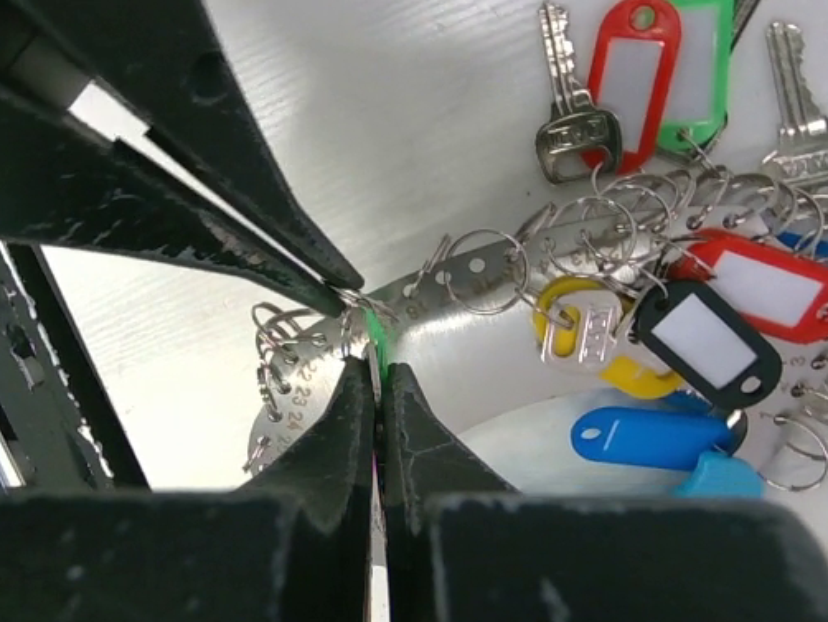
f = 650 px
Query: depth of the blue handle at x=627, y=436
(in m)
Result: 0.195 m from the camera.
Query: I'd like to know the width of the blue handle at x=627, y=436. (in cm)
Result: 1.7 cm
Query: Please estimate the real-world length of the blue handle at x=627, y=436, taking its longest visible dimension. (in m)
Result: About 0.046 m.
